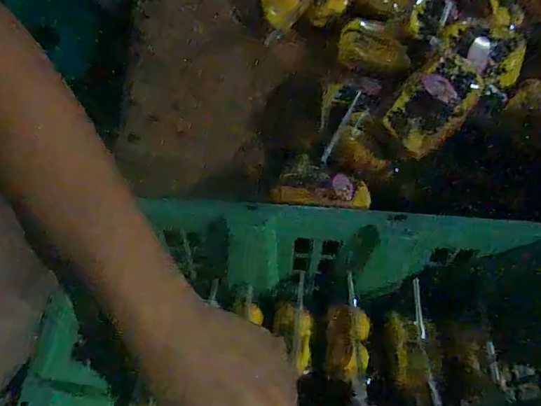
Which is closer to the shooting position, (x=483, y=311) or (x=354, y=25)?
(x=483, y=311)

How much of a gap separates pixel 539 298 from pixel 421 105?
208 mm

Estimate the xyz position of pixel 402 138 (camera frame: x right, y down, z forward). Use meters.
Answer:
(0.133, -0.064, 0.437)

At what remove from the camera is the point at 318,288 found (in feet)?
1.354

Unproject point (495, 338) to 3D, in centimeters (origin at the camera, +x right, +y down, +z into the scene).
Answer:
(19.3, 11.6, 37.3)

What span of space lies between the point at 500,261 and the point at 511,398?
11.5 cm

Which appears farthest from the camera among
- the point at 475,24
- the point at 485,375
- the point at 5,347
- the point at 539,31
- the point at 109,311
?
the point at 539,31

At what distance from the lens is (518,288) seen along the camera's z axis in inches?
14.55

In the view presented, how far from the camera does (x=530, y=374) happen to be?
0.366m

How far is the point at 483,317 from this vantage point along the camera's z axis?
0.376 metres

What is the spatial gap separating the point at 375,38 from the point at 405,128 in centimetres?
15.9

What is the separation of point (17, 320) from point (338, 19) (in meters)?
0.493

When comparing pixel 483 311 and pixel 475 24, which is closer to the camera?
pixel 483 311

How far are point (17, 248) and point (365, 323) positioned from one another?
281 millimetres

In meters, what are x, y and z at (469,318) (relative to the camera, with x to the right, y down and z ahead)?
(0.173, 0.100, 0.379)

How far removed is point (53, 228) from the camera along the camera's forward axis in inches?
11.96

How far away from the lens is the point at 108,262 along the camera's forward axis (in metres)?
0.319

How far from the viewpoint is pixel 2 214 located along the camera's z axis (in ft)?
0.927

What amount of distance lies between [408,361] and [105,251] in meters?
0.267

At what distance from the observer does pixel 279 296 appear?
41.9cm

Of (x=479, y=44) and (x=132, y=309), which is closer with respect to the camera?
(x=132, y=309)

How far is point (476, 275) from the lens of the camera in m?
0.377

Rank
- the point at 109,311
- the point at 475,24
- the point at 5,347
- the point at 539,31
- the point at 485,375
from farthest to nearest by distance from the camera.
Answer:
1. the point at 539,31
2. the point at 475,24
3. the point at 485,375
4. the point at 109,311
5. the point at 5,347
